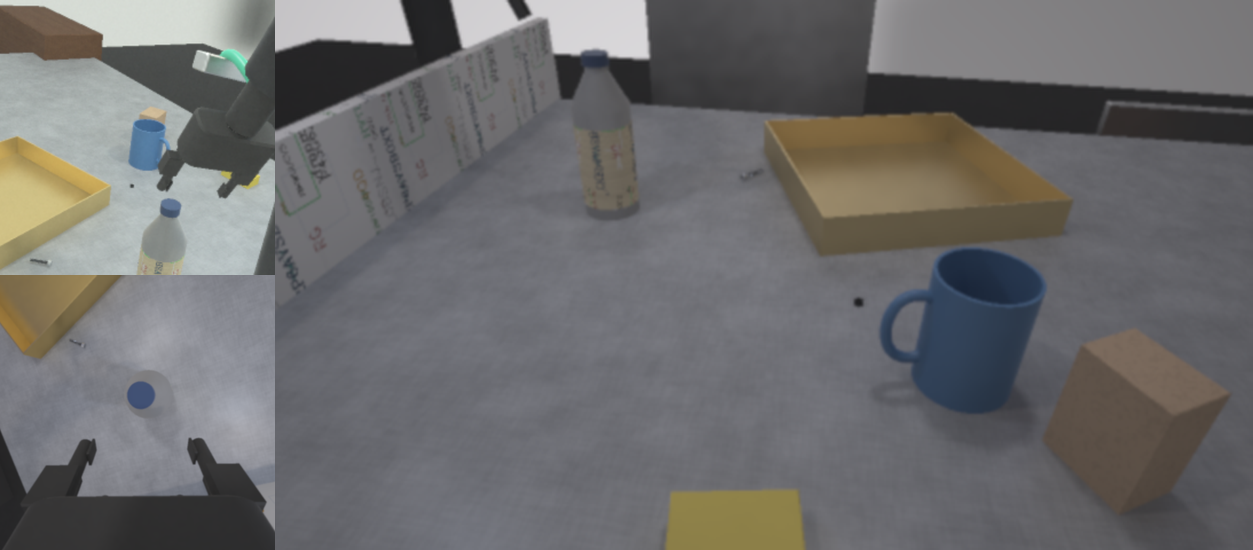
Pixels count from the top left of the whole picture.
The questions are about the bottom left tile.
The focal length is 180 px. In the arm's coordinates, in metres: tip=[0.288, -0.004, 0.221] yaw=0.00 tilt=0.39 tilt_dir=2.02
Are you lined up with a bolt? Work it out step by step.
Bolt: pixel (77, 342)
Going straight down, the gripper lands at: (160, 412)
Offset right in the image ≈ -0.180 m
Offset up in the image ≈ 0.152 m
Image right, in the arm's axes = (cos(yaw), sin(yaw)) = (cos(0.00), sin(0.00)) = (1.000, 0.000)
Image up, in the arm's axes = (-sin(yaw), cos(yaw)) = (0.000, 1.000)
Move = offset right × image right + offset up × image up = -0.180 × (1.000, 0.000) + 0.152 × (0.000, 1.000) = (-0.180, 0.152) m
Target = tip + move = (0.288, -0.004) + (-0.180, 0.152) = (0.108, 0.148) m
Distance to move = √((-0.180)² + 0.152²) = 0.236 m
Lined up (within 0.02 m)? 0.236 ≥ 0.02, so no
